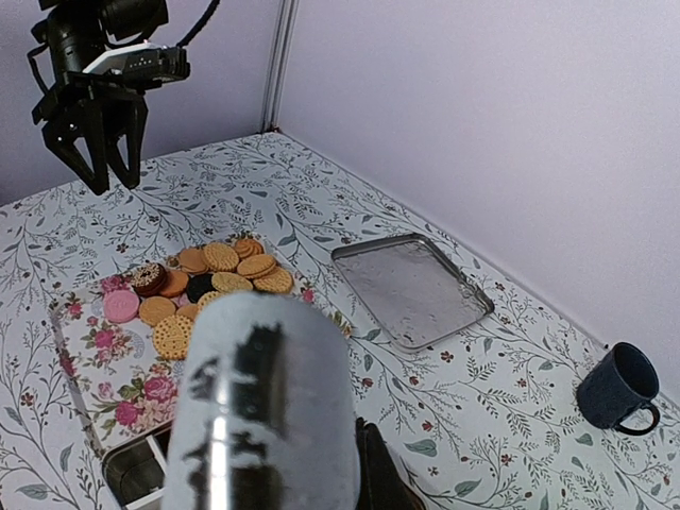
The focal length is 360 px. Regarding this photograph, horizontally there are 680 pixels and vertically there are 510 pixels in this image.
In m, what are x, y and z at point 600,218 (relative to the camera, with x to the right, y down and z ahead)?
(0.392, -0.052, 0.449)

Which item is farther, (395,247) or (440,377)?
(395,247)

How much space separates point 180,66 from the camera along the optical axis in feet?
0.78

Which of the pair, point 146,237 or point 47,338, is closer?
point 47,338

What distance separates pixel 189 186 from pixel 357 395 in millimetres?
436

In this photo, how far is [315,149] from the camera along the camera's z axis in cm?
80.4

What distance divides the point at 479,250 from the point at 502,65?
0.32 m

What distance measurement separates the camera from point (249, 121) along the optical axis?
2.734ft

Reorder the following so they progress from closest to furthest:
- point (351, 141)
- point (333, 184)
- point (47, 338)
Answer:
point (47, 338), point (333, 184), point (351, 141)

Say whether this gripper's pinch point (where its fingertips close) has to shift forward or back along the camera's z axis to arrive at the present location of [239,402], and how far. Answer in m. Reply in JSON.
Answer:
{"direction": "back", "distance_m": 0.031}

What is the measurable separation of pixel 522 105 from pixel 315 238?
381 mm

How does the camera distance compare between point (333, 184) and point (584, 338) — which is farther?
point (333, 184)

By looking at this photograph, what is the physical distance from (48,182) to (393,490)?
2.477 ft

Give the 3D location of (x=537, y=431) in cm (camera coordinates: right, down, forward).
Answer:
(22.5, 20.5, 33.9)

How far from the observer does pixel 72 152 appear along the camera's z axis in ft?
0.80

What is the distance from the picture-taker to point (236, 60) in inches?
27.55

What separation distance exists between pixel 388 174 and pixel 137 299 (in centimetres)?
50.5

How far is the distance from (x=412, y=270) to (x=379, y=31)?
44.5cm

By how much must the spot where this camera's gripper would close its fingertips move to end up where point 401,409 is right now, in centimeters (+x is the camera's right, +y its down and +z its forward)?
(5.9, 10.7, 24.8)

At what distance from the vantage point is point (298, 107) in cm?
79.2

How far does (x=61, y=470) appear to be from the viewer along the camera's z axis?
20.5 centimetres

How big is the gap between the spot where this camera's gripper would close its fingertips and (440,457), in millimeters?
273

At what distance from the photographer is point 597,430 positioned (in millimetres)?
346

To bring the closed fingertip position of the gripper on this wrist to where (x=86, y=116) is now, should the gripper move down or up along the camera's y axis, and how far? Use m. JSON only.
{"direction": "up", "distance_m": 0.160}

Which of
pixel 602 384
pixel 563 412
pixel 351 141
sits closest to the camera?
pixel 602 384

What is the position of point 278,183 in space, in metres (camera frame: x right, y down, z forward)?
(-0.111, -0.124, 0.632)

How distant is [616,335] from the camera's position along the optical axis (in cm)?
47.6
